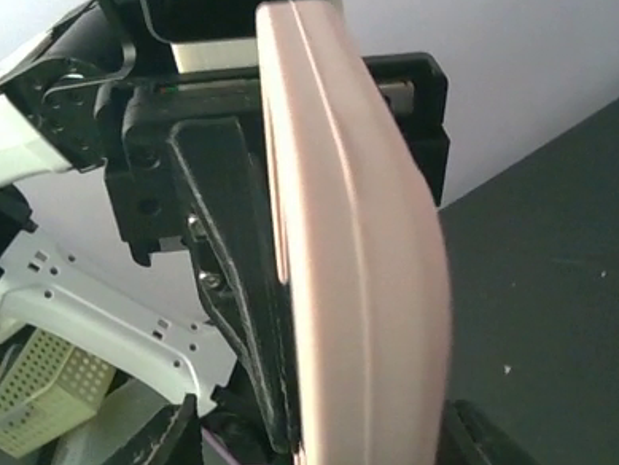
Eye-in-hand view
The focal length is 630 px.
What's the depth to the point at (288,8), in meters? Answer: Around 0.087 meters
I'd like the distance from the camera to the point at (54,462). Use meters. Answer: Around 0.923 meters
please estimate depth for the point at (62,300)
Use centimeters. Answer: Around 45.9 centimeters
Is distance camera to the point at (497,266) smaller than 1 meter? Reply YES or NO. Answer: YES
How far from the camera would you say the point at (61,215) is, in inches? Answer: Around 31.5 inches
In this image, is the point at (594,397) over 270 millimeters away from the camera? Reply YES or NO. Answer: YES
